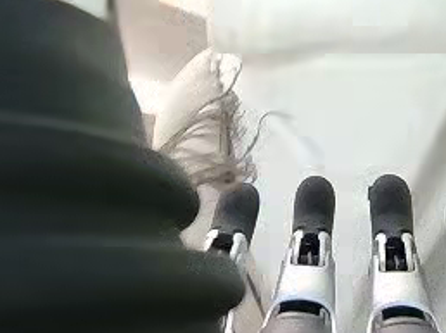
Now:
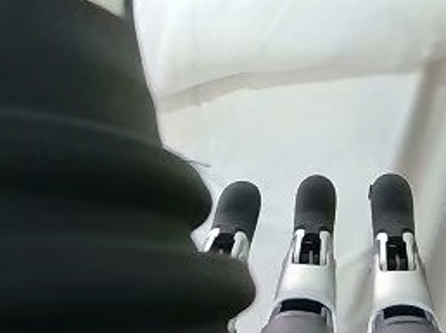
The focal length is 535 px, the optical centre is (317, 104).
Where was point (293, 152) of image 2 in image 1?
[361, 112]
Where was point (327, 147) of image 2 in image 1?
[388, 110]
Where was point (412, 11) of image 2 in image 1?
out of view
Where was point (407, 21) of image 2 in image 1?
out of view
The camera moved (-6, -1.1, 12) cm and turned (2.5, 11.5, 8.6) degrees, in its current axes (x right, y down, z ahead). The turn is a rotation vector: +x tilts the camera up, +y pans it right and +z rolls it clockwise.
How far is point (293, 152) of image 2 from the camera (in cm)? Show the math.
Same point in image 1: (361, 112)
Lens distortion: small
Without the rotation = (361, 112) rotated by (-2.5, -11.5, -8.6) degrees = (256, 137)
Disparity in x = 256 - 293 = -37 px
Pixels from centre = 256 - 317 = -61 px
Depth = (focal length * move right - pixels from centre * move ahead) / disparity = (535 * (-6) - (-61) * 12) / (-37) = (-3210 - (-732)) / (-37) = -2478 / (-37) = 67.0 cm
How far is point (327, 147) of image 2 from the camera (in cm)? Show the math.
Same point in image 1: (388, 110)
Lens distortion: small
Without the rotation = (388, 110) rotated by (-2.5, -11.5, -8.6) degrees = (282, 131)
Disparity in x = 282 - 327 = -45 px
Pixels from centre = 282 - 317 = -35 px
Depth = (focal length * move right - pixels from centre * move ahead) / disparity = (535 * (-6) - (-35) * 12) / (-45) = (-3210 - (-420)) / (-45) = -2790 / (-45) = 62.0 cm
